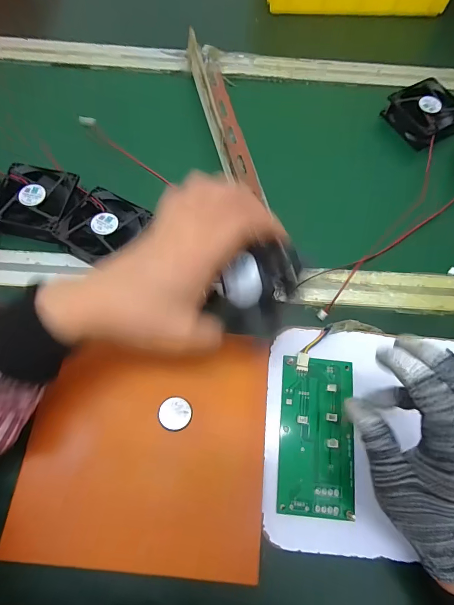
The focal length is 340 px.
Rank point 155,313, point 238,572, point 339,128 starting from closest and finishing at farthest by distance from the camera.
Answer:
point 155,313
point 238,572
point 339,128

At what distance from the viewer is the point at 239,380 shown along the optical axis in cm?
31.3

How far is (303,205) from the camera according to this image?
55.6 cm

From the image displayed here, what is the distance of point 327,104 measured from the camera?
51.4 centimetres

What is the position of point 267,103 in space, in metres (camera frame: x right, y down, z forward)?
(0.059, -0.285, 0.522)

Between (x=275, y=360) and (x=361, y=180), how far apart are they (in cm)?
34.5

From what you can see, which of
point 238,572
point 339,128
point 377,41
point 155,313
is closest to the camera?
point 155,313

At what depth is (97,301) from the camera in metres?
0.221

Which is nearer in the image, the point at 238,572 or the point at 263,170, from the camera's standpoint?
the point at 238,572

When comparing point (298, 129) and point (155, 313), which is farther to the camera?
point (298, 129)

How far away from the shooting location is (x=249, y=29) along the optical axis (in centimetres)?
67.8

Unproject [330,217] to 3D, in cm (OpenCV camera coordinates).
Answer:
(16.1, -13.0, 54.7)

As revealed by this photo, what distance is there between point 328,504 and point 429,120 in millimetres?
473

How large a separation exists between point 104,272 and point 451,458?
247 millimetres

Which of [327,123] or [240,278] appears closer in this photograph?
[240,278]

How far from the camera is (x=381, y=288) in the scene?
37.7 centimetres

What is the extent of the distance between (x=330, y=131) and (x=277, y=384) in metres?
0.402

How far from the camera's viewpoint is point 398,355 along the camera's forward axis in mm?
211

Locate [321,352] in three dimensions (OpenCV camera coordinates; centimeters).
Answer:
(9.0, 4.9, 32.2)

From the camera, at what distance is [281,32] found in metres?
0.663

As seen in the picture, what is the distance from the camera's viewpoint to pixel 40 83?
493mm

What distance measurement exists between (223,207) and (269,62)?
0.420 meters

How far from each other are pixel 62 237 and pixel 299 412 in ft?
0.968
